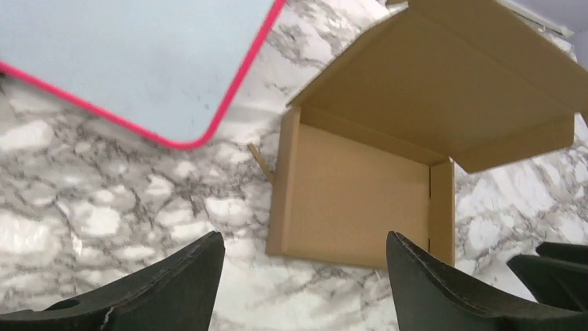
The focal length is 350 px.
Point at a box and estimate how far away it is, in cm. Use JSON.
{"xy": [450, 88], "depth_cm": 26.4}
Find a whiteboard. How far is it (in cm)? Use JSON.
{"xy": [144, 60], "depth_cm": 21.0}
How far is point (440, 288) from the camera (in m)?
0.086
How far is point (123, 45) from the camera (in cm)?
20.4
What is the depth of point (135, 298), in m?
0.078
